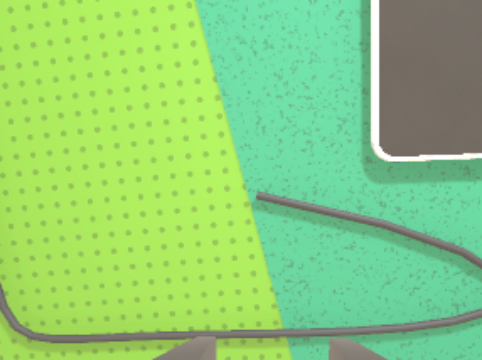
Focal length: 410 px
Seen from the wrist camera, the phone seen at column 454, row 26 is offset from the fingertips by 8.0 cm right.
The along-axis distance from the fingertips to the phone seen at column 454, row 26 works out to 8.9 cm.
Measured in the wrist cam image, the phone seen at column 454, row 26's vertical distance from the end effector's aim line is 11.3 cm up.
